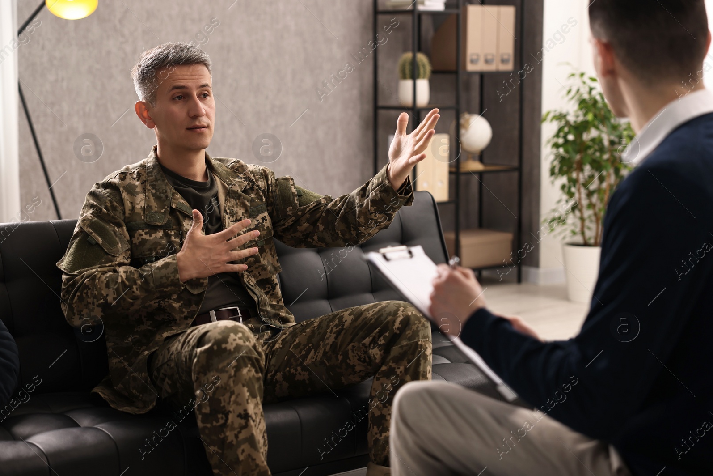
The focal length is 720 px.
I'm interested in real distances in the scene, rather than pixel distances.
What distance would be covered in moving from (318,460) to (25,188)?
8.07 ft

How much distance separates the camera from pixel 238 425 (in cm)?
151

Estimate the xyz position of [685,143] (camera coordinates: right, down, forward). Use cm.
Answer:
(42, -12, 92)

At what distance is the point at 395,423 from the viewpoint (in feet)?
3.82

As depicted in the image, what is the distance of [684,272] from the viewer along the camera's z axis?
87 cm

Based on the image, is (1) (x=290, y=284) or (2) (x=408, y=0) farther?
(2) (x=408, y=0)

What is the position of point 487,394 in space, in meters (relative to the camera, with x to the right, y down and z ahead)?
(0.36, 0.43, 1.97)

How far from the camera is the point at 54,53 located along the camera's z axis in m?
3.49

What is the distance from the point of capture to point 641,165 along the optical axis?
3.02 ft

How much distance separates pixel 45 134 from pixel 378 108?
1.92 metres

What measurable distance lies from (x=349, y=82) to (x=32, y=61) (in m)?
1.80

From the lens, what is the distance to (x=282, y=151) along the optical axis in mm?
4211

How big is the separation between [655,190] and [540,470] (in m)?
0.46

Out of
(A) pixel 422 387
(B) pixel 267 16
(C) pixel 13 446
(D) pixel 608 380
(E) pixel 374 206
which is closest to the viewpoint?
(D) pixel 608 380

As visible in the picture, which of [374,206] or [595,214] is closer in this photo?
[374,206]

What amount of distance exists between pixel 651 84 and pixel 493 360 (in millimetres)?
441

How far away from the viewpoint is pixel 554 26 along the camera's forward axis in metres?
4.60

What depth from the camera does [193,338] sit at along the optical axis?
162 cm

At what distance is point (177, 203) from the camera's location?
6.21 feet

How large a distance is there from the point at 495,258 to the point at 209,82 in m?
3.16

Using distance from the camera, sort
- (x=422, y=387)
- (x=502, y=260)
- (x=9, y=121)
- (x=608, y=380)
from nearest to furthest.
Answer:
(x=608, y=380) < (x=422, y=387) < (x=9, y=121) < (x=502, y=260)

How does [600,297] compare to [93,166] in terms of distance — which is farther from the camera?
[93,166]

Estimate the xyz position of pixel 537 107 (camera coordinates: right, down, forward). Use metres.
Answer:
(1.18, -0.85, 4.71)
